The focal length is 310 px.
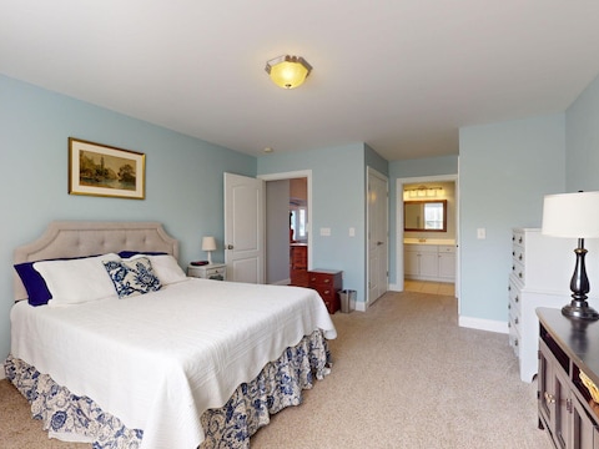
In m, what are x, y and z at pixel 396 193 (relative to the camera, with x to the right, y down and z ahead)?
(1.72, -0.55, 5.59)

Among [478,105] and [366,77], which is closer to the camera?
[366,77]

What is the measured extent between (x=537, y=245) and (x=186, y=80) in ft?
10.1

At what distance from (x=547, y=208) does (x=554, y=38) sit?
1066mm

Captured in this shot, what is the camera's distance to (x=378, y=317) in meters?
4.01

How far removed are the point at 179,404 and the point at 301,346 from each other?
1.17 m

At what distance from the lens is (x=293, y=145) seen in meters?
4.42

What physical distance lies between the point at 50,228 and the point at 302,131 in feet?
9.00

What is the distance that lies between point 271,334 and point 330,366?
93cm

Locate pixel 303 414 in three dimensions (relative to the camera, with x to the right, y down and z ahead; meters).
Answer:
(0.02, 1.22, 1.97)

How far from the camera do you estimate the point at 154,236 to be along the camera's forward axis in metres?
3.34

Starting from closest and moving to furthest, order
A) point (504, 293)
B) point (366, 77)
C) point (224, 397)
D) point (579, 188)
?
point (224, 397) → point (366, 77) → point (579, 188) → point (504, 293)

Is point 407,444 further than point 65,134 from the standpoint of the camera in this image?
No

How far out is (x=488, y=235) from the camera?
3550mm

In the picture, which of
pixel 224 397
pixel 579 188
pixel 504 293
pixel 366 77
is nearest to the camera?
pixel 224 397

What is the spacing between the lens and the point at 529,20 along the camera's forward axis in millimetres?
1783

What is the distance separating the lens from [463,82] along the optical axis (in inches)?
99.2

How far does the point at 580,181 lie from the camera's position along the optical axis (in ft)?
9.27

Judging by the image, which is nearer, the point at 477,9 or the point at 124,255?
the point at 477,9

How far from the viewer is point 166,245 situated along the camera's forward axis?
3.47 meters

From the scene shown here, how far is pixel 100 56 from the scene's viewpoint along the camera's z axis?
6.71 feet

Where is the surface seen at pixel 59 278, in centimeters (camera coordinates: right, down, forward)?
(-180, 41, 222)

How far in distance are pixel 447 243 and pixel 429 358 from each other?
4020 millimetres
